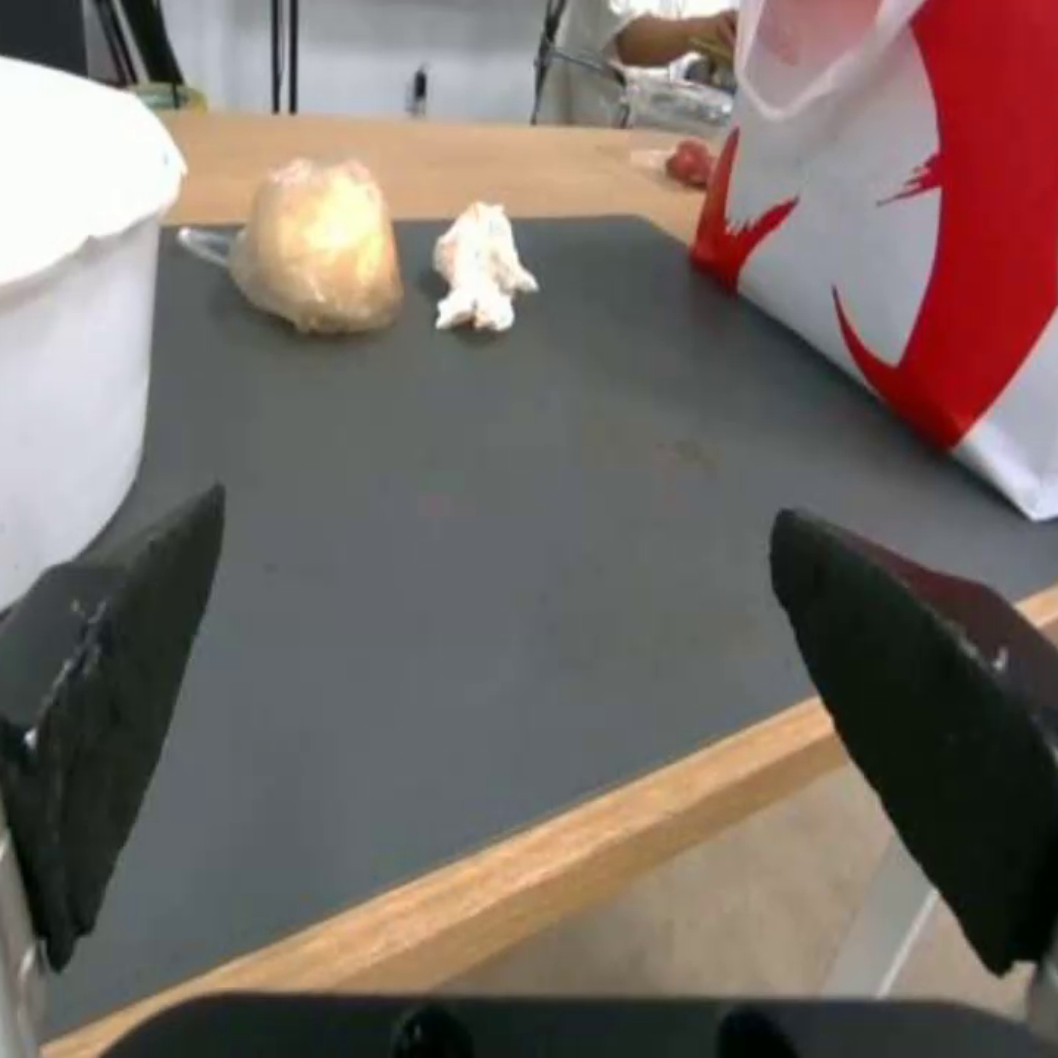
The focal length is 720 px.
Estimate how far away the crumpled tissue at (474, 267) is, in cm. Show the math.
True span ≈ 5.4 cm
Opposite edges: (434, 269), (524, 265)
Apparent span = √((524 − 434)² + (269 − 265)²) = 90 px
Depth = focal length × true span / apparent span = 720 × 5.4 / 90 = 43.2 cm
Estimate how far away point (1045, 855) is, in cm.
7.4
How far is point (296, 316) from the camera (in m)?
0.365
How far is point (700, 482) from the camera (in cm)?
34.5
